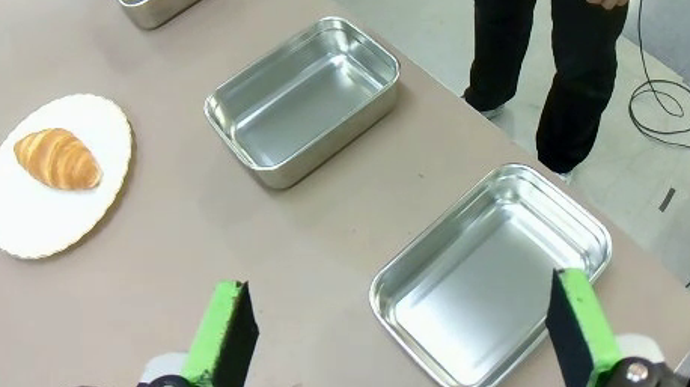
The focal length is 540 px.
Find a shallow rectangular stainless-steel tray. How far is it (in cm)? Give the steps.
Pixel: (464, 297)
Endpoints: (411, 355), (569, 198)
Apparent span = sqrt((569 - 411)^2 + (355 - 198)^2) = 223 px
Physical span ≈ 18.4 cm
Distance from the camera = focal length * physical span / apparent span = 540 * 18.4 / 223 = 44.6 cm
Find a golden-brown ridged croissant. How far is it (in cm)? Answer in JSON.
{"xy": [51, 154], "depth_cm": 54.6}
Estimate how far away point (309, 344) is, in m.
0.45
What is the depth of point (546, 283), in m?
0.45
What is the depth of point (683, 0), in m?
1.75
